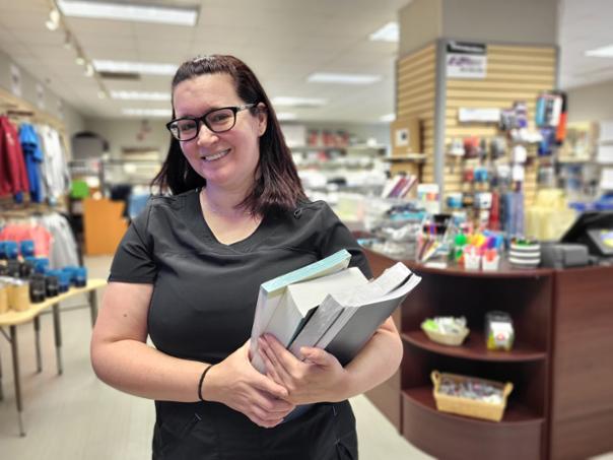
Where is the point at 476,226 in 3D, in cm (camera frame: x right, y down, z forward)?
(141, -3, 399)

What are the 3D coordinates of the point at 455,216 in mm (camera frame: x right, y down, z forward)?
(1006, -89, 3244)

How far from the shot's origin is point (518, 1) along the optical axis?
4855mm

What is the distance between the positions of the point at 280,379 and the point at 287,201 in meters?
0.44

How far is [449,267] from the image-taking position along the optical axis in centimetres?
274

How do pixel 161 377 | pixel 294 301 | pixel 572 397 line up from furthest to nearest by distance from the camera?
1. pixel 572 397
2. pixel 161 377
3. pixel 294 301

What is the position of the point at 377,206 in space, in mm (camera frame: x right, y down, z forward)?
(520, -172, 3533)

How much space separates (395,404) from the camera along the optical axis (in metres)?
3.10

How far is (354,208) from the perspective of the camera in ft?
15.3

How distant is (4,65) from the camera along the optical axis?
6668 millimetres

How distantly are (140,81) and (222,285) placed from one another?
29.5 feet

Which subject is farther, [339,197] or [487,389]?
[339,197]

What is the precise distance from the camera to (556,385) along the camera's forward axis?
8.48 feet

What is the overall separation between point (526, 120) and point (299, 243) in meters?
4.60

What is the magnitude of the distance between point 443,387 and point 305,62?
240 inches

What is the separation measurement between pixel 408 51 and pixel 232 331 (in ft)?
16.2

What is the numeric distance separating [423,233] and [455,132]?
7.80ft

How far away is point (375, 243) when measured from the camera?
334cm

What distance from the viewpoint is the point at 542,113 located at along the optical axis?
489cm

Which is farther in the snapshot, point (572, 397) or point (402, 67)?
point (402, 67)

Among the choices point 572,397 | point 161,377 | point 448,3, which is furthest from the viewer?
point 448,3

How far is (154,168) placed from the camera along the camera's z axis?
13656mm

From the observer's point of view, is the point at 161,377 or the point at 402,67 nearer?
the point at 161,377
